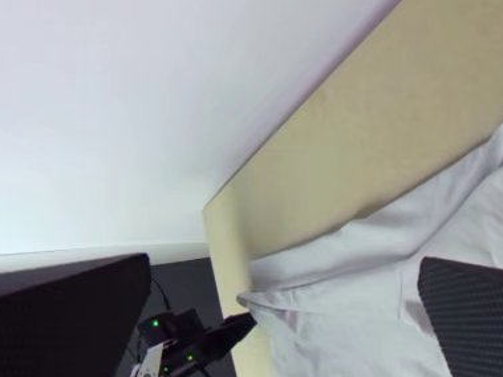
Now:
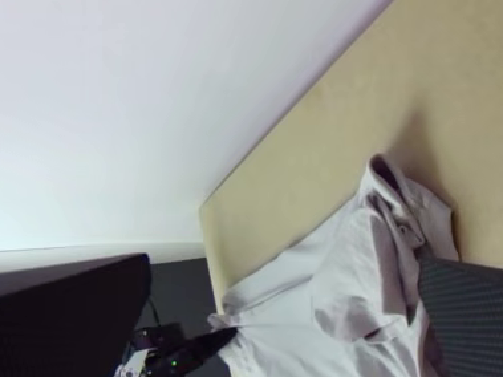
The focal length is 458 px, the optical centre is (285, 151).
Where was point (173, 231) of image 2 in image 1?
[173, 232]
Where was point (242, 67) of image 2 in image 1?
[245, 71]
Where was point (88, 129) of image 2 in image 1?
[91, 136]
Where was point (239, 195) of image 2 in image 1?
[242, 198]
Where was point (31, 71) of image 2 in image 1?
[33, 80]
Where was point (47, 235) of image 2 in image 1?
[49, 240]
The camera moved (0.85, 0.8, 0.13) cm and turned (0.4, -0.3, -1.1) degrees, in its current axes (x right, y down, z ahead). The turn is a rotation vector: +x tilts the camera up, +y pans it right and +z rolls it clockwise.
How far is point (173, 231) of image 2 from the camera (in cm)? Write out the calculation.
In image 1: (173, 232)
Lens distortion: small
Corrected for the turn = (173, 232) rotated by (-0.4, 0.3, 1.1) degrees = (174, 233)
Shift in y = 233 − 231 = 2 px, too small to triangulate
Depth by eye ≈ 128.0 cm
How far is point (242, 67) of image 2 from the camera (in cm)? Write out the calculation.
In image 1: (245, 71)
Lens distortion: small
Corrected for the turn = (245, 71) rotated by (-0.4, 0.3, 1.1) degrees = (249, 74)
Shift in x = 249 − 242 = 7 px, too small to triangulate
Depth by eye ≈ 50.9 cm
